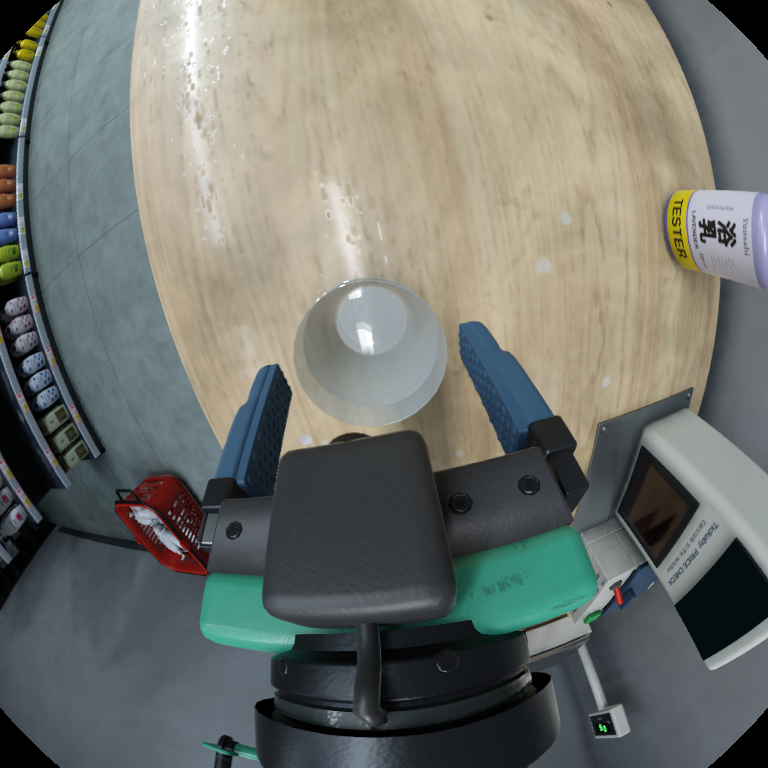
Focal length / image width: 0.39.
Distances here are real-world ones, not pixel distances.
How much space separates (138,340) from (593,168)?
1.60m

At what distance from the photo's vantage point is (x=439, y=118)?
15.4 centimetres

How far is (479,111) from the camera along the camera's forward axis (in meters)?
0.15

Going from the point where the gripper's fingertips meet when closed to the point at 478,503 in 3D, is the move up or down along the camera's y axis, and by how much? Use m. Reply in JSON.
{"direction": "down", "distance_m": 0.033}

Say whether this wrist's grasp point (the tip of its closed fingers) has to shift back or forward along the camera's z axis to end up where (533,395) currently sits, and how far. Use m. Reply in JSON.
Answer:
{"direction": "back", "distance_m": 0.047}

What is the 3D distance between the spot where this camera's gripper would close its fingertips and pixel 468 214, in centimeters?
14.1

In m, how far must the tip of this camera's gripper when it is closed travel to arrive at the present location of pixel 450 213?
0.14

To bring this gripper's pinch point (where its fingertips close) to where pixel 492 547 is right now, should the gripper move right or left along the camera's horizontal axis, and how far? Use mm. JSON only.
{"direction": "right", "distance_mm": 25}

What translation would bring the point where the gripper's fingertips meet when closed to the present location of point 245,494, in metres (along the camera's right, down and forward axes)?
(-0.036, 0.044, -0.047)

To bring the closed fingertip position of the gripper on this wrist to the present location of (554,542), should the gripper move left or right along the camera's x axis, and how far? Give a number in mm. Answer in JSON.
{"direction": "right", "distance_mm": 36}

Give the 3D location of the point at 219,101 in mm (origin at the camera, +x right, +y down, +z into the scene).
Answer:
(-127, -218, 135)

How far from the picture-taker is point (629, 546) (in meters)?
0.28

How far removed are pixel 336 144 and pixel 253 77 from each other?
10.0cm

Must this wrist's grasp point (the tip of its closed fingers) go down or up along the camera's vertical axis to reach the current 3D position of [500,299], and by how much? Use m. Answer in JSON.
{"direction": "up", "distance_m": 0.054}

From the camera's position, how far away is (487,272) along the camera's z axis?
0.669 feet

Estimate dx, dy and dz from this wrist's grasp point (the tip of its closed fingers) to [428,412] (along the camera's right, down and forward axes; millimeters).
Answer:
(43, 34, 123)

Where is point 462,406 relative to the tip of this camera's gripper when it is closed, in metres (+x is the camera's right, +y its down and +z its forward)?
(0.072, 0.029, 0.122)

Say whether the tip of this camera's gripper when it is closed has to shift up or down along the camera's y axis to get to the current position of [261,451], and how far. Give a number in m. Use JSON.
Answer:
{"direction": "down", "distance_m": 0.032}

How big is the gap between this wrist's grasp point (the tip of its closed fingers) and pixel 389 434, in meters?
0.08

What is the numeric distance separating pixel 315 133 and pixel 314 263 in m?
0.10
